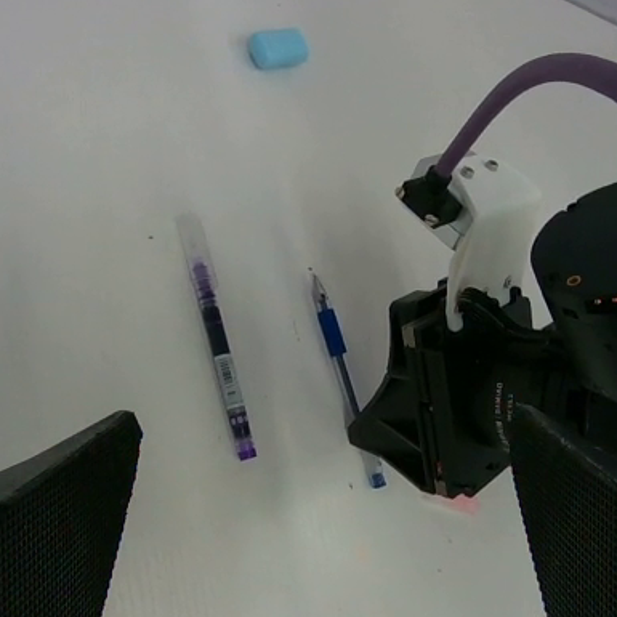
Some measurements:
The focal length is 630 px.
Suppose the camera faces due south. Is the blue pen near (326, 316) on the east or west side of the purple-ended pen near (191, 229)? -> west
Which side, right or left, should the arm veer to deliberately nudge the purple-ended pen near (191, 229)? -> left
